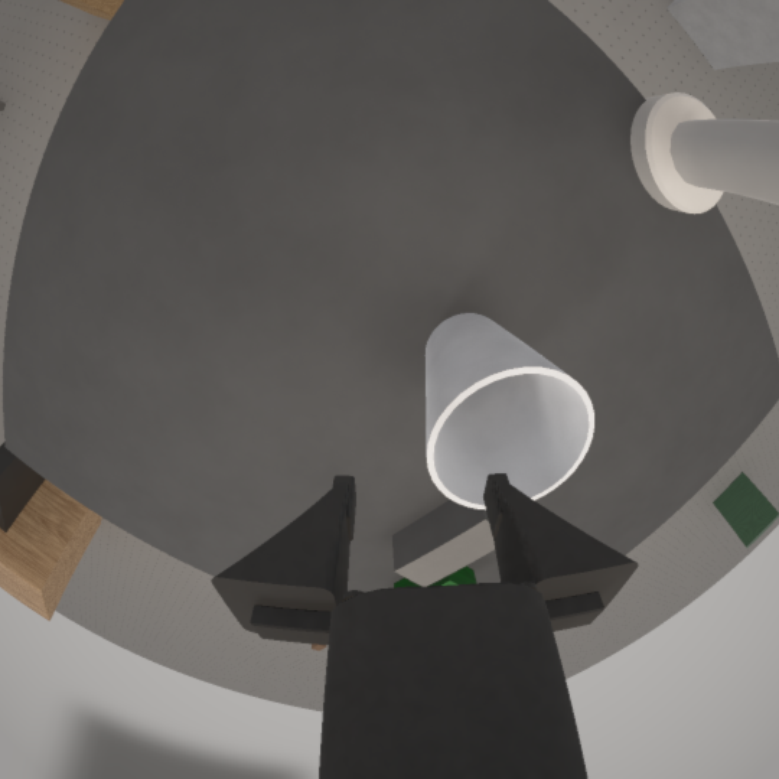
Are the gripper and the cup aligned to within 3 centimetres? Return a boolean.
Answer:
false
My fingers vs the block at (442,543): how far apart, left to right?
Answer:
right by 3.0 centimetres
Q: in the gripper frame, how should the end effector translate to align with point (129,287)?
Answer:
left by 19.5 centimetres, up by 4.2 centimetres
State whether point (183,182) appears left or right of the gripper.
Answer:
left
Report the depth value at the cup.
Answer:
23.8 centimetres
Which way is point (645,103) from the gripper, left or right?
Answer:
right
